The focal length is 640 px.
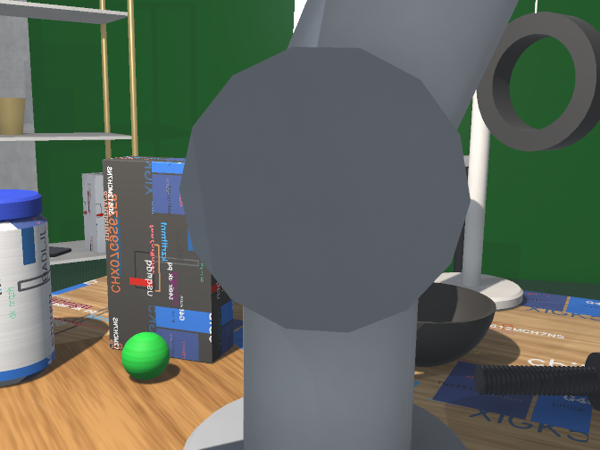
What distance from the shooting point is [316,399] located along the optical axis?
26.6 cm

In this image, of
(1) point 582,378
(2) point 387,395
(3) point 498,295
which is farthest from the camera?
(3) point 498,295

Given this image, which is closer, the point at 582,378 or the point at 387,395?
the point at 387,395

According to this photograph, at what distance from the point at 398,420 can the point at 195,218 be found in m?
0.128

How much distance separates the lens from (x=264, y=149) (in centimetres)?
23.2

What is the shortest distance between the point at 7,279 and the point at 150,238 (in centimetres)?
10.4

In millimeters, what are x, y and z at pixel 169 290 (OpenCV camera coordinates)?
(-101, 51, 494)

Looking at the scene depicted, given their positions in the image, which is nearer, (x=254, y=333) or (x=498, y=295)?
(x=254, y=333)

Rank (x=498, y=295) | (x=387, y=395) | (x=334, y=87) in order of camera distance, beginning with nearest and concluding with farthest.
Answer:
(x=334, y=87) < (x=387, y=395) < (x=498, y=295)

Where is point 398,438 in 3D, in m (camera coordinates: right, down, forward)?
(0.044, 0.095, 0.284)

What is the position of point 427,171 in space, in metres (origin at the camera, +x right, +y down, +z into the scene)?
(0.045, -0.019, 0.227)

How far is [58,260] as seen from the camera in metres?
1.558

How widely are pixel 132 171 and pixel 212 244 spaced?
0.878ft

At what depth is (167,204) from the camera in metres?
0.482

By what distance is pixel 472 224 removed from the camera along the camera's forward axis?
65.8cm

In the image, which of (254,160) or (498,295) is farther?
(498,295)

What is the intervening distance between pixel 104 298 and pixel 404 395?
449 millimetres

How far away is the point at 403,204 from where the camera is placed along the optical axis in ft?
0.754

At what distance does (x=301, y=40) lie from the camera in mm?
258

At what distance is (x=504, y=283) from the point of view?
2.241ft

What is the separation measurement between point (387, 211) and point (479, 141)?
0.444 m

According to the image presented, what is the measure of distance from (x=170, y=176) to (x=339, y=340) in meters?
0.258

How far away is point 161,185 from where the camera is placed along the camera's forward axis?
48.1 centimetres
